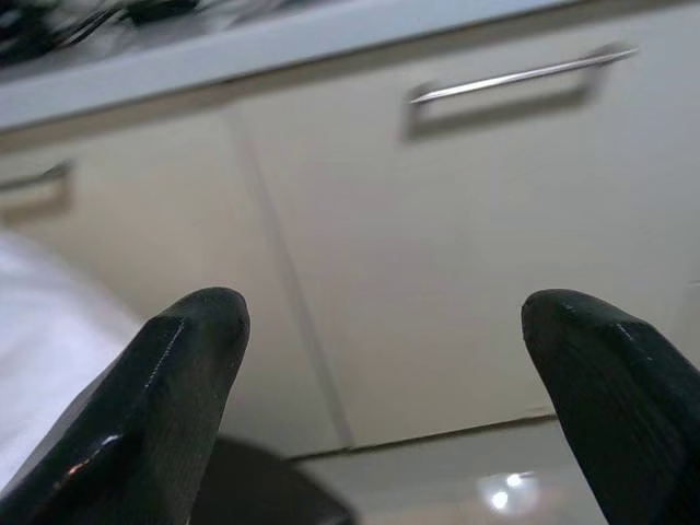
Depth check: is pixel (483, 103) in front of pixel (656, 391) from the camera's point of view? No.
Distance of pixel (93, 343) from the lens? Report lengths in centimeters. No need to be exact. 33
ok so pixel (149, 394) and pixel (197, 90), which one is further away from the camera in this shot pixel (197, 90)
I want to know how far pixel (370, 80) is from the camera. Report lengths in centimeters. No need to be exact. 43
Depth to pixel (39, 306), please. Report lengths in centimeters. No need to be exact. 32
